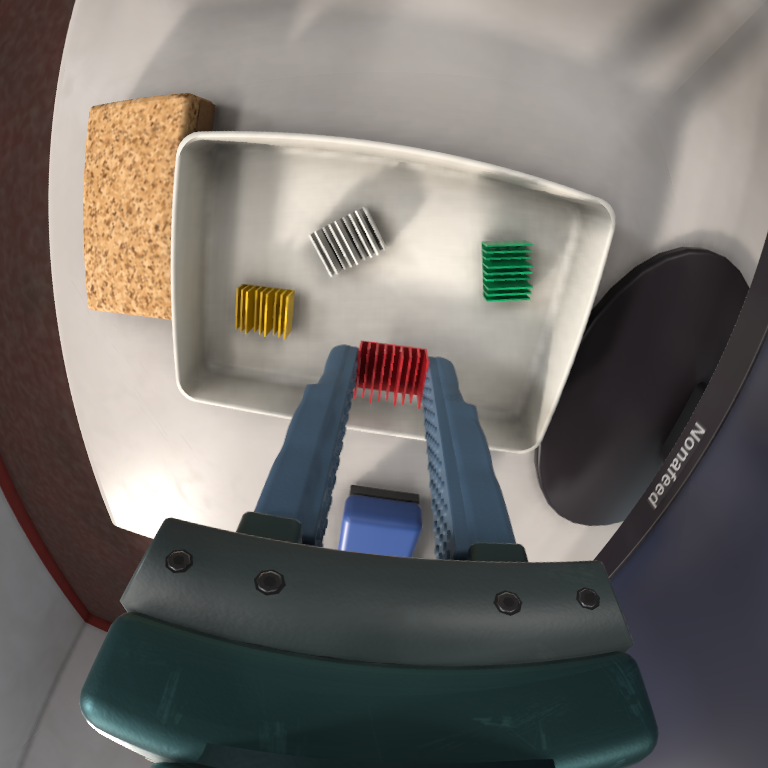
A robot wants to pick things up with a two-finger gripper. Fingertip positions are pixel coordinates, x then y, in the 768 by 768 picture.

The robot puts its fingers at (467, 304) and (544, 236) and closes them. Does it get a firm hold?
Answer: Yes

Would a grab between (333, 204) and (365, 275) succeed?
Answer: Yes

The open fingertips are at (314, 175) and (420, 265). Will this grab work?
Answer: No

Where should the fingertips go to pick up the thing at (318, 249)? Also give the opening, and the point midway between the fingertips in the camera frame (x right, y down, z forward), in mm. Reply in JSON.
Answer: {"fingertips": [[327, 198], [370, 281]], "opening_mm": 45, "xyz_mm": [-16, -68, 177]}

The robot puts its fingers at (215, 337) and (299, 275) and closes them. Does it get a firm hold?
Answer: No

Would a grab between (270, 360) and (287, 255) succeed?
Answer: Yes

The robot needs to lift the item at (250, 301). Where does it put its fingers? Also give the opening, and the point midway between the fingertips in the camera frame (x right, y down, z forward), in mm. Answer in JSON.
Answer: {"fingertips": [[264, 349], [269, 264]], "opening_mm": 45, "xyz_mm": [-60, -38, 194]}

